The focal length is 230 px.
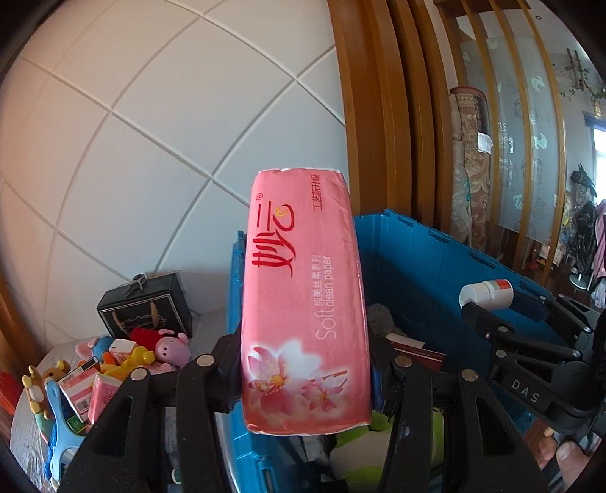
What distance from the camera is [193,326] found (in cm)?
65.1

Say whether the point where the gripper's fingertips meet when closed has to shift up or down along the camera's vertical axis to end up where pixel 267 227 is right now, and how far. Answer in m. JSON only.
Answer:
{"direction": "up", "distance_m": 0.048}

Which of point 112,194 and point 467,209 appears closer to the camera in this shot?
point 112,194

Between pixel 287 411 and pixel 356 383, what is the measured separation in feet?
0.09

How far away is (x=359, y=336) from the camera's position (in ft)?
0.28

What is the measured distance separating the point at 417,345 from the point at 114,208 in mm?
848

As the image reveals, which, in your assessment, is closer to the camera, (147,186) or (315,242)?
(315,242)

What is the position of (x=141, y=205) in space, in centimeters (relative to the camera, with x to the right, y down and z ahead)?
(-45.0, -14.2, 53.0)

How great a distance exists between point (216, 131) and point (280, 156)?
201 mm

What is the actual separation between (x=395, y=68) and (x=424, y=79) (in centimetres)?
10.8

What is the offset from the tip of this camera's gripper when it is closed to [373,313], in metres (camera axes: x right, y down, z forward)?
(0.174, 0.102, 0.407)

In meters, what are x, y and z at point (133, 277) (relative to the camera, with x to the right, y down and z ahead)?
(-0.524, 0.066, 0.582)

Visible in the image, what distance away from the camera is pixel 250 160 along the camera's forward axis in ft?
1.98

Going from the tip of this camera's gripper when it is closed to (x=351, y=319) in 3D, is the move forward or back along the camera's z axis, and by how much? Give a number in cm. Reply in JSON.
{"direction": "back", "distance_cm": 4.3}

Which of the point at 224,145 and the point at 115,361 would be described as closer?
the point at 115,361

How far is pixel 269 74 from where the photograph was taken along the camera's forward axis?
1.672 ft

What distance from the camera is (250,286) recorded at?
93mm

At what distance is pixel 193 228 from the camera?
2.016 feet

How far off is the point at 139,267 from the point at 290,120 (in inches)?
24.64

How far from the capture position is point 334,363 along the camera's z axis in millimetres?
80

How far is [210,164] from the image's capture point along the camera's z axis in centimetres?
56.9

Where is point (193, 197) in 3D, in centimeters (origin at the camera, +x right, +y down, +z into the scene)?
(-30.1, -16.4, 58.4)

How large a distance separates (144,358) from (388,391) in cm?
54.3

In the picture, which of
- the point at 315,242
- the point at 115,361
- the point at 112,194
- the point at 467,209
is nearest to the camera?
the point at 315,242

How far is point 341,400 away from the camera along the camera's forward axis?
7.4cm

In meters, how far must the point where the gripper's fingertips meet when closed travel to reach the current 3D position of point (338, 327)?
0.05

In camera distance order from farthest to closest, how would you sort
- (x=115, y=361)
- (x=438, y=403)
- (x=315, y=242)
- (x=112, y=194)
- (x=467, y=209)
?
(x=467, y=209) → (x=112, y=194) → (x=115, y=361) → (x=315, y=242) → (x=438, y=403)
